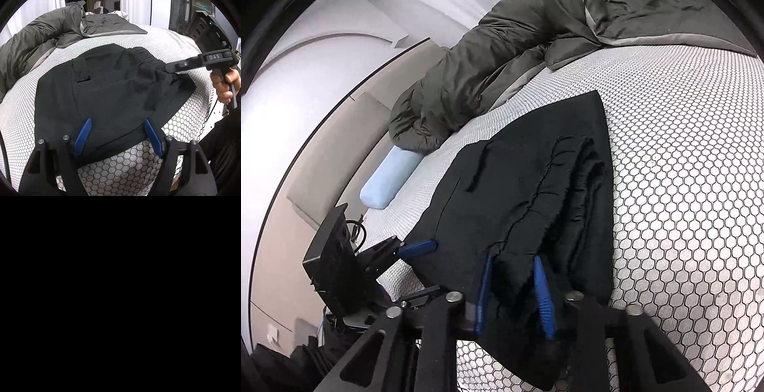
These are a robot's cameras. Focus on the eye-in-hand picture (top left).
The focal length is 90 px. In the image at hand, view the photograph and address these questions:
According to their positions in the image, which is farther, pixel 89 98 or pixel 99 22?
pixel 99 22

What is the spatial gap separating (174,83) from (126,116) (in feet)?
0.434

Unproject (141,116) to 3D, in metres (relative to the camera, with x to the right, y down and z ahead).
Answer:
(0.036, 0.033, 0.142)

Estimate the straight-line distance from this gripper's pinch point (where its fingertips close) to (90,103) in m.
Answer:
0.061

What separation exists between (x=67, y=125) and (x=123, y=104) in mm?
103

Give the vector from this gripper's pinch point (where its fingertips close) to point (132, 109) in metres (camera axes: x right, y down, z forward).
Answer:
(0.023, -0.013, 0.021)

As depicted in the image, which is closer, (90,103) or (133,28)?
(90,103)

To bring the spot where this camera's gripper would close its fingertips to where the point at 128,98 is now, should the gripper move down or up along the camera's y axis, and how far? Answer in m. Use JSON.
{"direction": "up", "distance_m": 0.032}

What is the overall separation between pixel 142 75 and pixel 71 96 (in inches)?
5.98

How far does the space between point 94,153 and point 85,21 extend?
83.5 centimetres

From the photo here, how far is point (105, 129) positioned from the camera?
0.130m

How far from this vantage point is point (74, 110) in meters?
0.153

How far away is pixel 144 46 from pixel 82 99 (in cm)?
39.4

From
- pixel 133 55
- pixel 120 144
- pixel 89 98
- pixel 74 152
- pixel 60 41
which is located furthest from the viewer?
pixel 60 41

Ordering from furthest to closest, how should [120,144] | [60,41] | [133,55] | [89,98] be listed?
[60,41] > [133,55] > [89,98] > [120,144]

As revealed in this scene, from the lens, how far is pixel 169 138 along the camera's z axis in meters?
0.074

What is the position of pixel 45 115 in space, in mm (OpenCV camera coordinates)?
(-148, 38, 141)

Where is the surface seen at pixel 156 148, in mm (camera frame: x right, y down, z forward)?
(38, 52, 76)

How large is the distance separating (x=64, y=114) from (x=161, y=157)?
16.3 cm

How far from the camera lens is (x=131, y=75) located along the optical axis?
0.630 ft

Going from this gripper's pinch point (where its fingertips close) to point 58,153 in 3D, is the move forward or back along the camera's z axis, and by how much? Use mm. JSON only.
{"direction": "back", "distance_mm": 79}

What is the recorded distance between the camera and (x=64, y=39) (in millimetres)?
498

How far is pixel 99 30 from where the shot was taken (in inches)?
22.10

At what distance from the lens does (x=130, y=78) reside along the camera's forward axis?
0.612 ft

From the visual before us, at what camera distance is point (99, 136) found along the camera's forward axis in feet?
0.399

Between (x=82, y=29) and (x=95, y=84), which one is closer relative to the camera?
(x=95, y=84)

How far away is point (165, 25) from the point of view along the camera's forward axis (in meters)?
1.444
